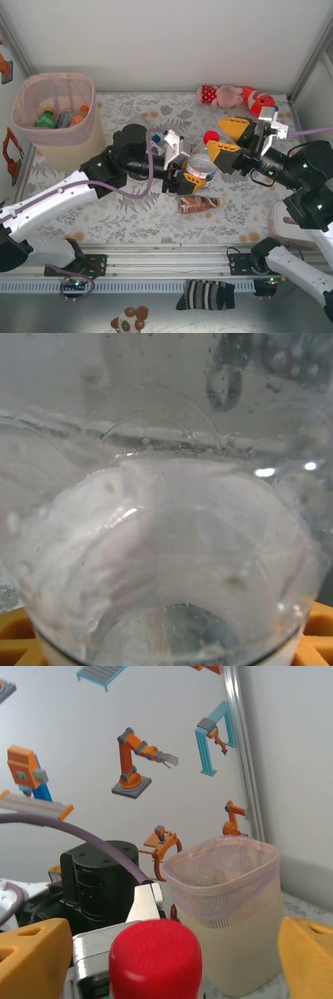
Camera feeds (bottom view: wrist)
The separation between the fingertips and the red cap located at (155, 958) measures 1.1 cm.
